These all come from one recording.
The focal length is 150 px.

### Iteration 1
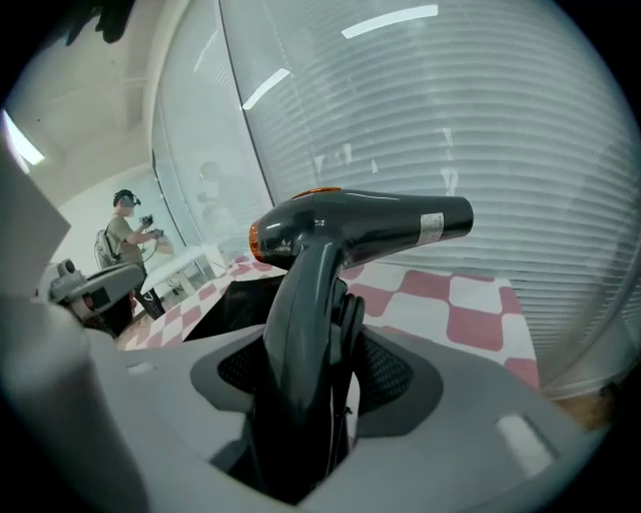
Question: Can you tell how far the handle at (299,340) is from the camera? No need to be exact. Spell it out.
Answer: six centimetres

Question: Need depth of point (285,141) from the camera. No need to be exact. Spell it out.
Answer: thirty centimetres

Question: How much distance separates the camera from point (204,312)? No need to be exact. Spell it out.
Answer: thirty-three centimetres

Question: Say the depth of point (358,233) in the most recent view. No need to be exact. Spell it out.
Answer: ten centimetres


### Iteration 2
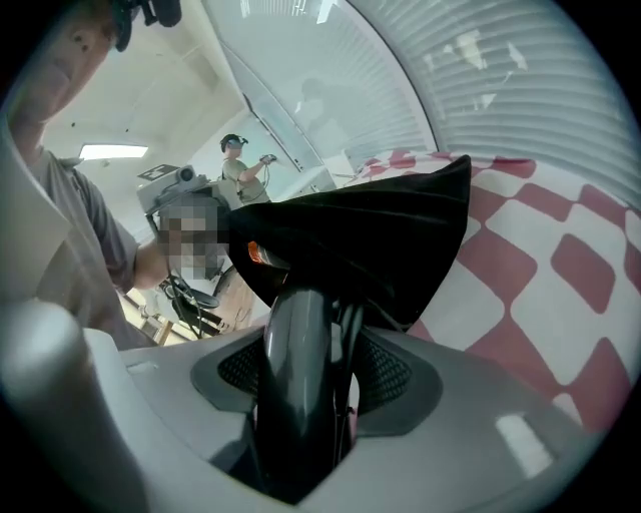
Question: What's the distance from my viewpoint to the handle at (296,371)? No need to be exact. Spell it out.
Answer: five centimetres

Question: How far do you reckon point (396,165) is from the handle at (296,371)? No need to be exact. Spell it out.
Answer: fifty centimetres

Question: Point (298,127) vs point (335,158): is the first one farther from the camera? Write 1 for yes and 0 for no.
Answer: 1


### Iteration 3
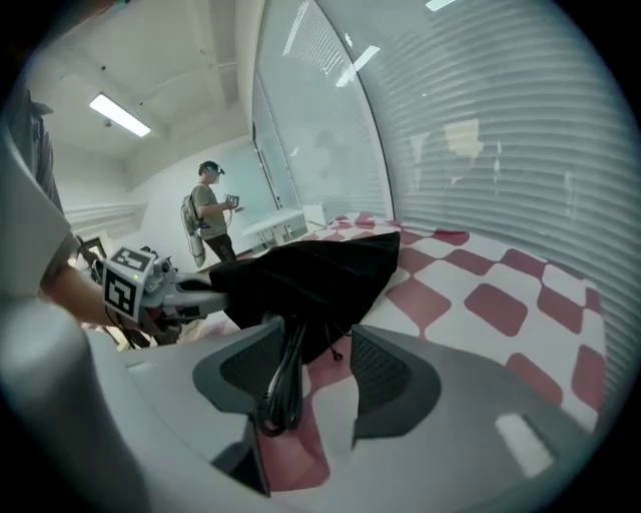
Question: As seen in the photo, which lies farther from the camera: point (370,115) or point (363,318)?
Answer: point (370,115)

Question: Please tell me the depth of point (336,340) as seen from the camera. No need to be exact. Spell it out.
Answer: seventeen centimetres

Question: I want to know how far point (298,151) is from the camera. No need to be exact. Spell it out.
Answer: ninety-four centimetres

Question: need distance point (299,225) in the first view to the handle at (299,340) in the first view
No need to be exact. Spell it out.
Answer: seven centimetres

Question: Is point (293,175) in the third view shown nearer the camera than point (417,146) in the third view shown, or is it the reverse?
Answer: point (417,146) in the third view shown

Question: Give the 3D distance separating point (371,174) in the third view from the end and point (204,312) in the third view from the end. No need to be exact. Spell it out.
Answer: fifty-one centimetres

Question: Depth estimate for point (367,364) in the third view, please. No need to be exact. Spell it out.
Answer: seven centimetres

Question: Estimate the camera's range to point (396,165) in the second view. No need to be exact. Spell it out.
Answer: thirty-eight centimetres

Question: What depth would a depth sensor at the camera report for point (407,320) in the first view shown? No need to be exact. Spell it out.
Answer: nineteen centimetres

